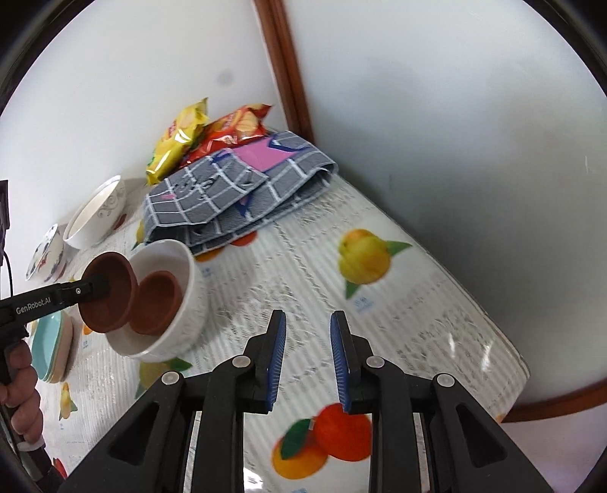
Q1. Find the distance between the spot at (161, 224) and the held brown bowl @ (108, 292). [cm]
A1. 9.4cm

Q2. Find the distance between the spot at (491, 307) and the spot at (278, 202). [cm]
A2. 35.9cm

Q3. Find the distance between the spot at (405, 151) and the spot at (394, 281). [cm]
A3. 23.6cm

Q4. Find the distance between the spot at (181, 253) and the spot at (238, 399). [cm]
A4. 17.3cm

Q5. distance from camera to the held brown bowl @ (108, 292) (cm)?
A5. 15.5cm

Q6. which is nearer, the spot at (161, 224) or the spot at (405, 151)
A6. the spot at (161, 224)

Q7. Work out whether the spot at (238, 399) or the spot at (394, 281) is the more distant one.
A7. the spot at (394, 281)

Q8. distance camera the spot at (181, 253)
[cm]
A8. 19.6cm

